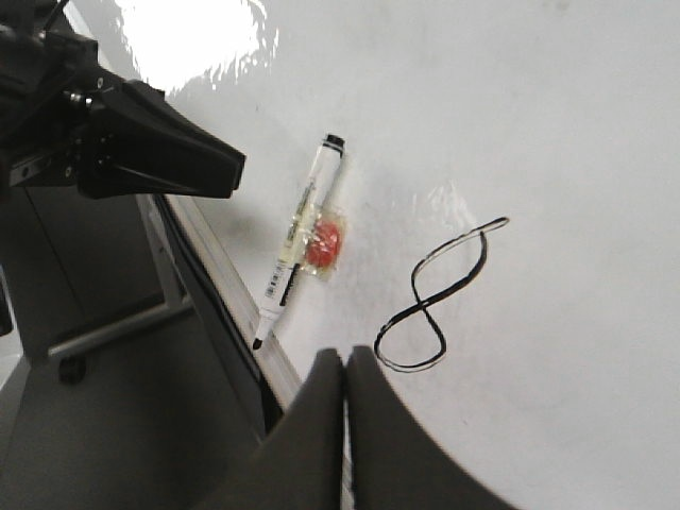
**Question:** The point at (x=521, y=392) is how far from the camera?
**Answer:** ~245 millimeters

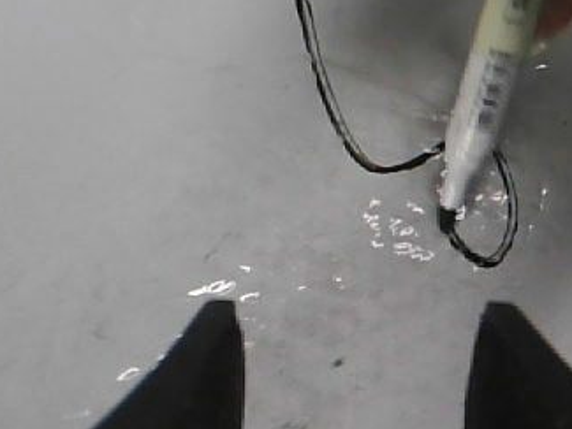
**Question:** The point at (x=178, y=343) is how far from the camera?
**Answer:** ~98 millimeters

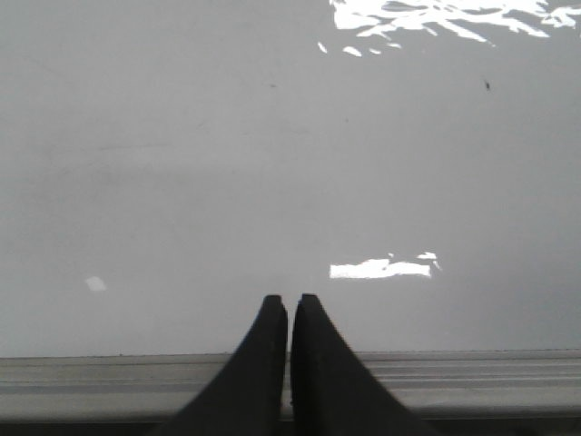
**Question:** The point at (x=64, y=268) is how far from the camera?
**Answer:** ~167 millimeters

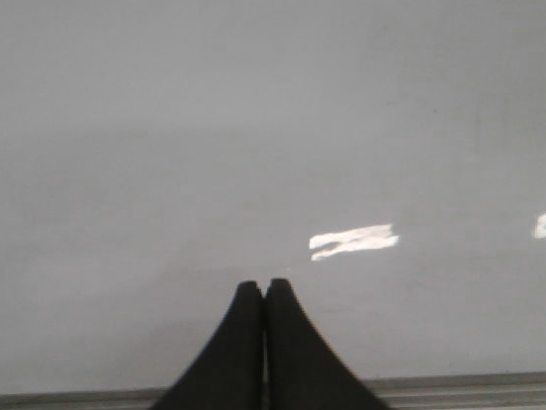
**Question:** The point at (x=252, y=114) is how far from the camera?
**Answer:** ~178 millimeters

